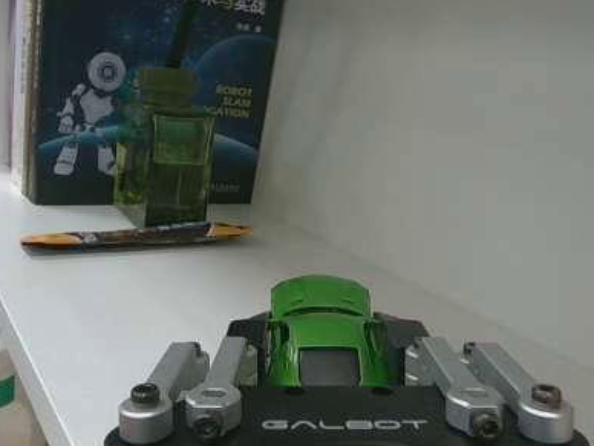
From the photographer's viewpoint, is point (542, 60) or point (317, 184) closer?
point (542, 60)

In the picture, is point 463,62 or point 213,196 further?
point 213,196

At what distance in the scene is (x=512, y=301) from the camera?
0.34m

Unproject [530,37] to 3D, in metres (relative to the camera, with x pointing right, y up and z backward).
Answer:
(0.126, 0.100, -0.318)

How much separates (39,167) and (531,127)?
1.157 feet

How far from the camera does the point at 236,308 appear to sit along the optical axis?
12.58 inches

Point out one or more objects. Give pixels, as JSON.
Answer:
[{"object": "small green toy car", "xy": [331, 331]}]

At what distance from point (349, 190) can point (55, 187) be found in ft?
0.75

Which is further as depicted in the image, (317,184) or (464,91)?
(317,184)

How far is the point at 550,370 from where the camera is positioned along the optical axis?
297 millimetres

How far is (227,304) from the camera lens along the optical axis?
12.80 inches

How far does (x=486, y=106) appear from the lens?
0.34m

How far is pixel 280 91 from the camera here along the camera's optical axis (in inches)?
20.17

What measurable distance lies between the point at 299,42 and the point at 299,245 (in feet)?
0.56

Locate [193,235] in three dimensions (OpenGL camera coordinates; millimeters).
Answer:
(-71, -8, -413)

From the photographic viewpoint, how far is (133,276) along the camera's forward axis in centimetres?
34.5

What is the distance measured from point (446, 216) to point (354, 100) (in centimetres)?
11.9

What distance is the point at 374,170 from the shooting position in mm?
422
